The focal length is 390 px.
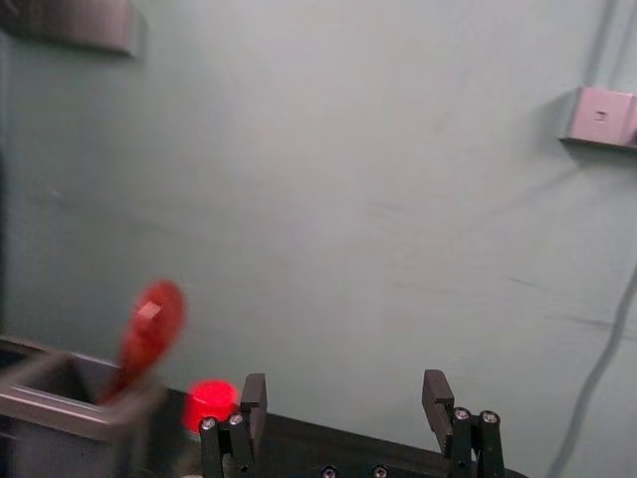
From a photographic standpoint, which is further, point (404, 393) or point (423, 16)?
point (404, 393)

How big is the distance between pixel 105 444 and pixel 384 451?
0.319 metres

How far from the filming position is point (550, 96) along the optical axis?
0.682m

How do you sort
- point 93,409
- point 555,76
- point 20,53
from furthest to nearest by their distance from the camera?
point 20,53 > point 555,76 > point 93,409

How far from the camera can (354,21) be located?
0.700 m

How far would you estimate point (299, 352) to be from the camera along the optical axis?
81.3 centimetres

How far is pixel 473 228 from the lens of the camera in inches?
28.95

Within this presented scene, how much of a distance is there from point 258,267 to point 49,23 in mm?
594

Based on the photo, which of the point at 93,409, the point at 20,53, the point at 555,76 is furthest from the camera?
the point at 20,53

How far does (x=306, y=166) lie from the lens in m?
0.755

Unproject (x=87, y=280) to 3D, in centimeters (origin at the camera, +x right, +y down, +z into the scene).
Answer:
(-49.9, 8.7, 84.0)

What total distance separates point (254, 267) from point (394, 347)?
0.325 m

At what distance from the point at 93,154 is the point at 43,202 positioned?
0.519ft

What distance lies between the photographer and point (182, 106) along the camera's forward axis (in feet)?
2.493

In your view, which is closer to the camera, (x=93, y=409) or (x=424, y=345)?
(x=93, y=409)

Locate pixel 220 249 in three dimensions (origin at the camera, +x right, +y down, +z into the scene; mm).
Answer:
(-198, 19, 799)

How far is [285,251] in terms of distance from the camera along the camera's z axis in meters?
0.785

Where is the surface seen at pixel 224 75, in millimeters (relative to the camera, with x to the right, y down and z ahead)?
(-178, -313, 741)

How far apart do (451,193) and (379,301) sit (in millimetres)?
248

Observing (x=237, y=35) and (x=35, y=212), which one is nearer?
(x=237, y=35)

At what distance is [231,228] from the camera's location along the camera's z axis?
790mm

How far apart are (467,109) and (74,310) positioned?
90.8cm

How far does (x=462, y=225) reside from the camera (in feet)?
2.417
